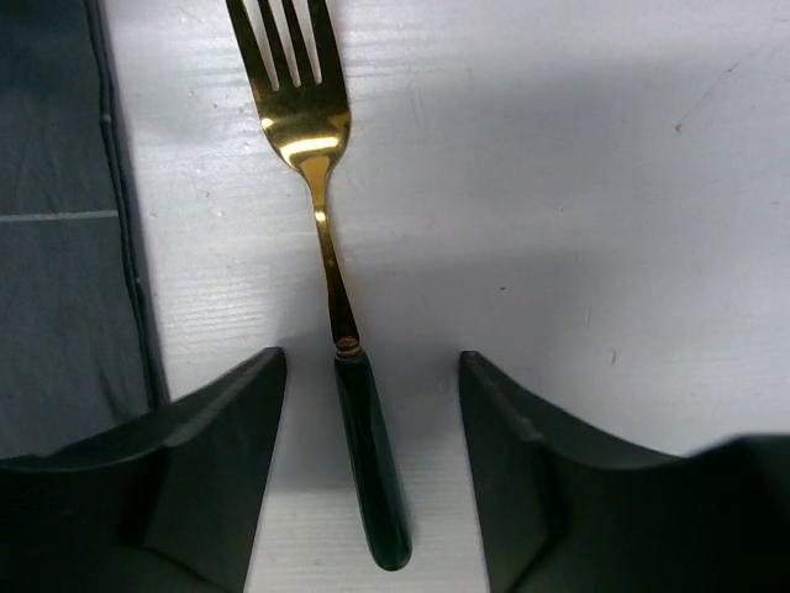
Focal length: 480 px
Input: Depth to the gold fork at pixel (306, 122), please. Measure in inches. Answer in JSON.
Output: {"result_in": 4.9}
